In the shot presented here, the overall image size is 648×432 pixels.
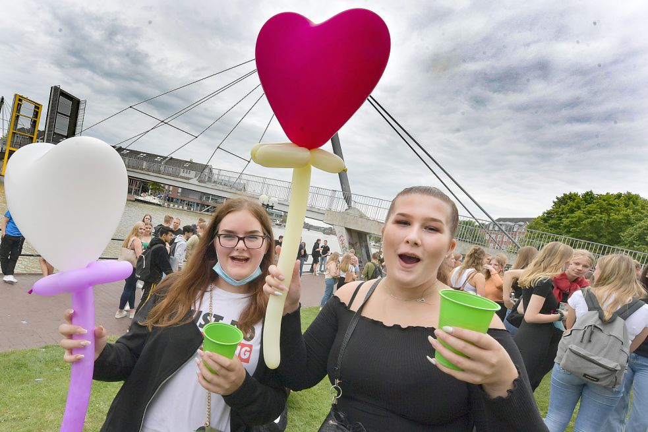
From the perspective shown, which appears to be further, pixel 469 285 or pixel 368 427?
pixel 469 285

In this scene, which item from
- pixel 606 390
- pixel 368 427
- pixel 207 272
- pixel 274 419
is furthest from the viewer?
pixel 606 390

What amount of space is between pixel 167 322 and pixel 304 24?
1.32m

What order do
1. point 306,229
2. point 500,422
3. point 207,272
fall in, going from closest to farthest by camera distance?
point 500,422
point 207,272
point 306,229

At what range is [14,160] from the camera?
1188 mm

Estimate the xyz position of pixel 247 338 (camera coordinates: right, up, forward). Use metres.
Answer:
(-0.33, -0.54, 1.54)

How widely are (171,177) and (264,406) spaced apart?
2696 cm

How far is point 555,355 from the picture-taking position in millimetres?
3789

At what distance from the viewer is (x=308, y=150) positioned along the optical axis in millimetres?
1214

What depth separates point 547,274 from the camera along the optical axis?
138 inches

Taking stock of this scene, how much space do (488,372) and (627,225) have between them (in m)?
36.0

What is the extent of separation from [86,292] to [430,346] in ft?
3.93

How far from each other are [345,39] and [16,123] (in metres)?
26.0

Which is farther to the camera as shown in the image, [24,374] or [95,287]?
[95,287]

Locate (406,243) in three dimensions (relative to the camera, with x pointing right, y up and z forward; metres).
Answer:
(0.29, -0.10, 1.23)

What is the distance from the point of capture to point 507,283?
434 centimetres

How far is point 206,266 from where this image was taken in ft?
5.89

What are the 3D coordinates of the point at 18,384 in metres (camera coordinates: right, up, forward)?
(-2.92, -1.61, 3.37)

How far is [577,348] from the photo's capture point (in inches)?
109

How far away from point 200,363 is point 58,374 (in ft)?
12.0

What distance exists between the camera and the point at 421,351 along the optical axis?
46.4 inches

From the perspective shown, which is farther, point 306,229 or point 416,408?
point 306,229

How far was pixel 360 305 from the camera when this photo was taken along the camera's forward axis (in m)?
1.41
